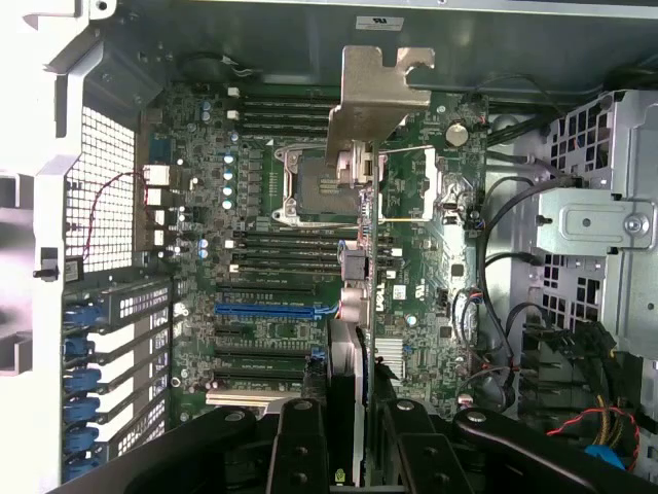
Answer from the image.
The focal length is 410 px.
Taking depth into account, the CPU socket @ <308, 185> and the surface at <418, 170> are 10.2cm apart.
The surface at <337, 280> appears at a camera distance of 37.2cm.
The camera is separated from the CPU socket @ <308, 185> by 36.9cm.
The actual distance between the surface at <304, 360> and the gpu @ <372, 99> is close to 30.6cm.
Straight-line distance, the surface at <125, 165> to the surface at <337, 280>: 20.2cm.
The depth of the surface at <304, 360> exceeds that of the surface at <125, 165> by 5.5cm.
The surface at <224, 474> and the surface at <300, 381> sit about 29.1cm from each other.
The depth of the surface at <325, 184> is 36.9cm.
